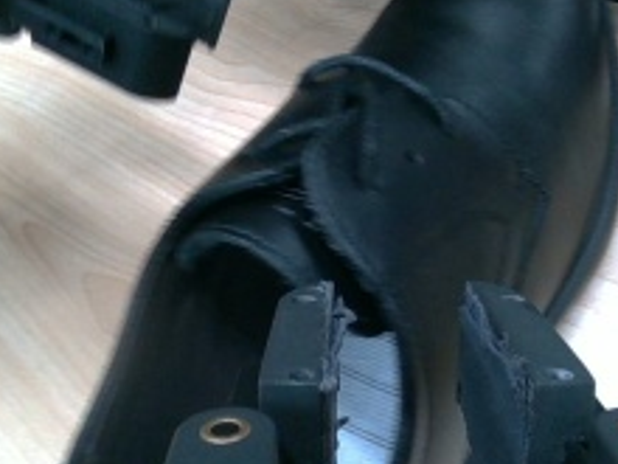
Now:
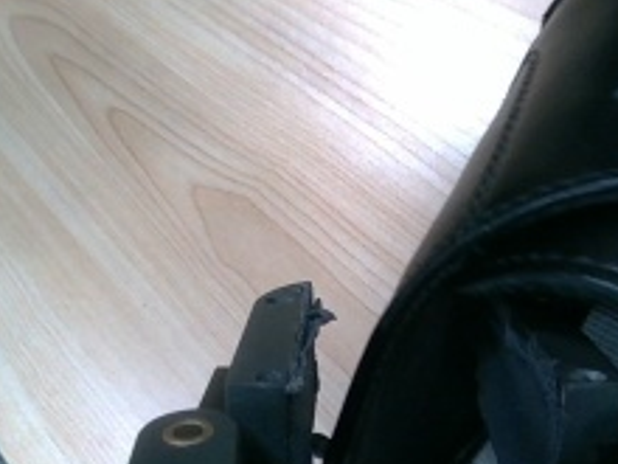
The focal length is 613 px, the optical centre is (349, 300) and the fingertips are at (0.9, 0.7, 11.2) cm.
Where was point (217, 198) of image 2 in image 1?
[102, 282]
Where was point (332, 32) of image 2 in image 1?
[191, 160]
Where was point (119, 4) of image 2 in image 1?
[40, 149]
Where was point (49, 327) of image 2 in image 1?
out of view
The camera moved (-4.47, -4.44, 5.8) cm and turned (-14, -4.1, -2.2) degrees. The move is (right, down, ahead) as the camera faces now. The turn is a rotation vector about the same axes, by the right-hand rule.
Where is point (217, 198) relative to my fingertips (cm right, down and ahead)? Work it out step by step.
Same point in image 1: (102, 282)
Lens distortion: small
Corrected for the turn = (102, 282) rotated by (14, 4.1, 2.2) degrees = (147, 121)
Shift in y = 121 - 198 = -77 px
Pixels from centre = 121 - 300 = -179 px
Depth = (focal length × move down - pixels from centre × move ahead) / shift = (613 × (-4.44) - (-179) × 5.8) / (-77) = (-2721.72 - (-1038.2)) / (-77) = -1683.52 / (-77) = 21.9 cm
Right of the camera = (x - centre x) × depth / focal length = (217 - 349) × 21.9 / 613 = -4.7 cm
Down from the camera = (y - centre y) × depth / focal length = (198 - 300) × 21.9 / 613 = -3.6 cm
Offset = (right, down, depth) - fingertips = (-4.7, -3.6, 21.9) - (0.9, 0.7, 11.2) = (-5.6, -4.3, 10.7) cm
Between the fingers? no
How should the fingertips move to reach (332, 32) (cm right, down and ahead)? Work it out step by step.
Same point in image 1: (191, 160)
Lens distortion: small
Corrected for the turn = (191, 160) rotated by (14, 4.1, 2.2) degrees = (234, -13)
Shift in x = 234 - 332 = -98 px
Pixels from centre = 234 - 349 = -115 px
Depth = (focal length × move right - pixels from centre × move ahead) / shift = (613 × (-4.47) - (-115) × 5.8) / (-98) = (-2740.11 - (-667)) / (-98) = -2073.11 / (-98) = 21.2 cm
Right of the camera = (x - centre x) × depth / focal length = (332 - 349) × 21.2 / 613 = -0.6 cm
Down from the camera = (y - centre y) × depth / focal length = (32 - 300) × 21.2 / 613 = -9.3 cm
Offset = (right, down, depth) - fingertips = (-0.6, -9.3, 21.2) - (0.9, 0.7, 11.2) = (-1.5, -10.0, 10.0) cm
Between the fingers? no
